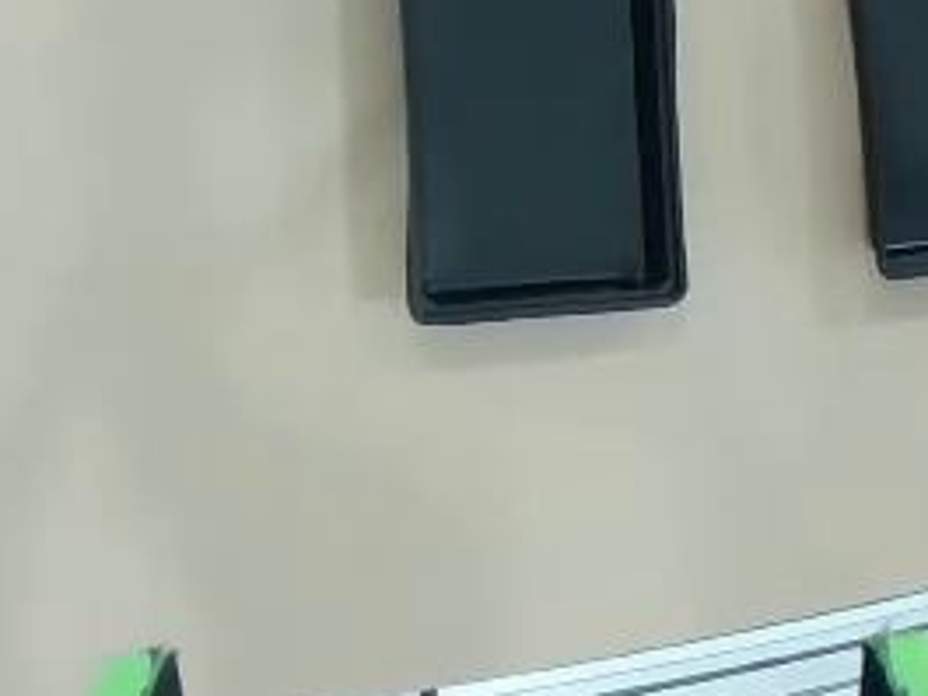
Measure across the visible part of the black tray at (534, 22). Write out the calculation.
Actual size ≈ 13.2 cm
Edge pixels: (407, 124), (673, 113)
Apparent size = √((673 − 407)² + (124 − 113)²) = 266 px
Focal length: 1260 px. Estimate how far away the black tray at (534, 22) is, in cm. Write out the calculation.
Depth = focal length × actual size / apparent size = 1260 × 13.2 / 266 = 62.5 cm
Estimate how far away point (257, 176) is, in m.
0.594
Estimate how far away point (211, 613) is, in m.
0.601
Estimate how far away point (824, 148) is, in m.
0.666
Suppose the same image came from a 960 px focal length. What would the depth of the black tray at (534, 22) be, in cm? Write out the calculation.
Depth = focal length × actual size / apparent size = 960 × 13.2 / 266 = 47.6 cm
